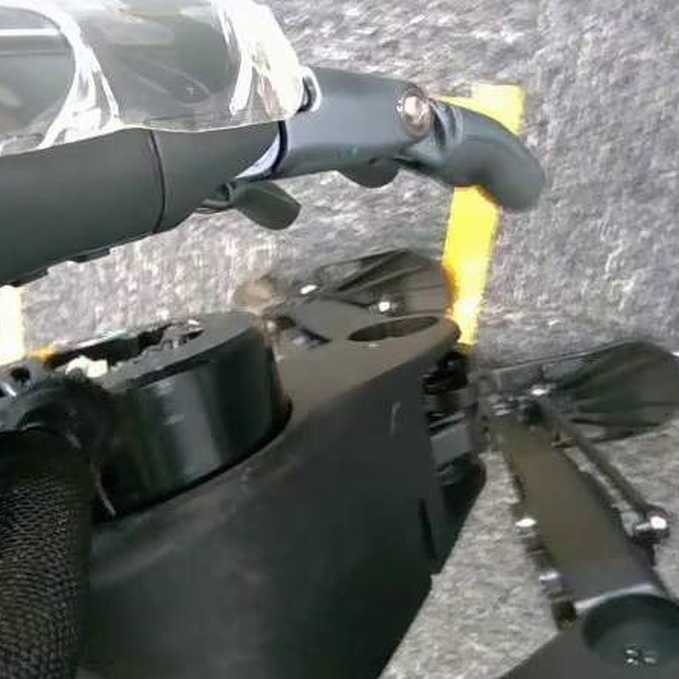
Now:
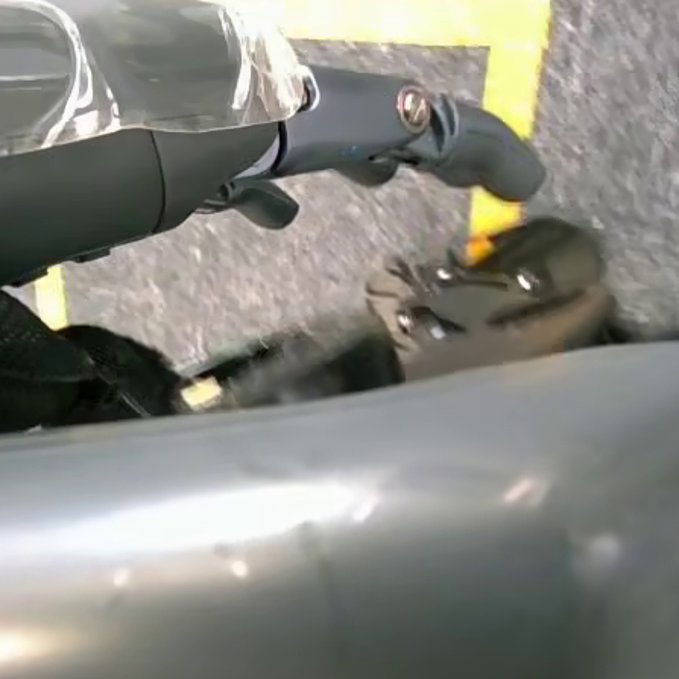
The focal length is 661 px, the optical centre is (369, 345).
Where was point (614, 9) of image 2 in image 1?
[575, 129]
